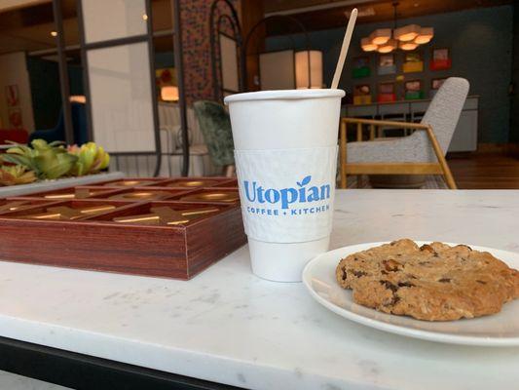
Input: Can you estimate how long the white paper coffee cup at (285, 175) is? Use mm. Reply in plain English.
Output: It's 138 millimetres long.
